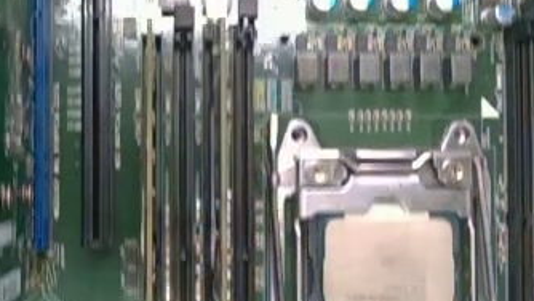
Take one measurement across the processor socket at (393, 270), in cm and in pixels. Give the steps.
Real span ≈ 7.5 cm
Opposite edges: (269, 269), (491, 271)
Span in the image = √((491 - 269)² + (271 - 269)²) = 222 px
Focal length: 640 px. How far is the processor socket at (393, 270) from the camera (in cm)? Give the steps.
Depth = focal length × real span / span in the image = 640 × 7.5 / 222 = 21.6 cm
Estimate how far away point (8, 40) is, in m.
0.170
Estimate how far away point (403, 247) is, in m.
0.208
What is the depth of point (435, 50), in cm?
21.6
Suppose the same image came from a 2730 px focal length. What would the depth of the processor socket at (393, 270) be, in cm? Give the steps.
Depth = focal length × real span / span in the image = 2730 × 7.5 / 222 = 92.2 cm
